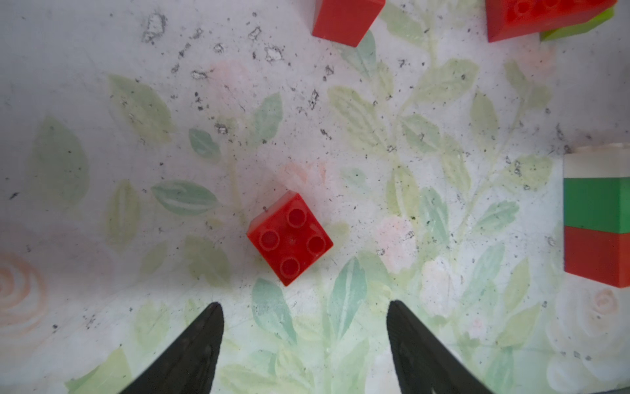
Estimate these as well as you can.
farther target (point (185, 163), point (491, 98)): Point (491, 98).
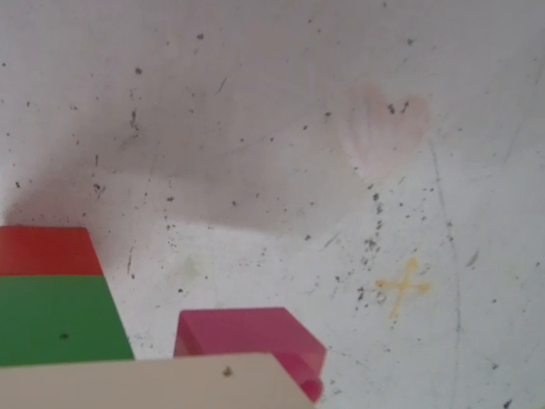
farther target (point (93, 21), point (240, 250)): Point (240, 250).
